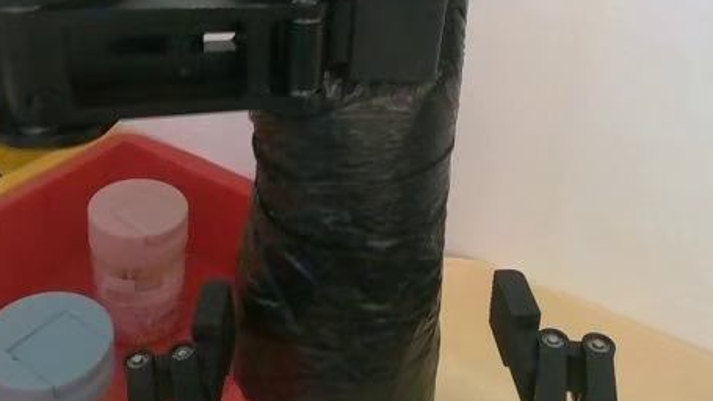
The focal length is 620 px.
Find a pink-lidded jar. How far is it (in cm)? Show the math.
Position in the image: (138, 215)
Edge pixels: (93, 262), (184, 262)
Apparent size = 184 - 93 = 91 px
Physical size ≈ 4.5 cm
Distance from the camera = focal length · physical size / apparent size = 620 · 4.5 / 91 = 30.7 cm
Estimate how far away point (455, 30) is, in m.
0.120
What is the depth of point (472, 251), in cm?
34.3
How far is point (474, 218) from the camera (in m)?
0.334
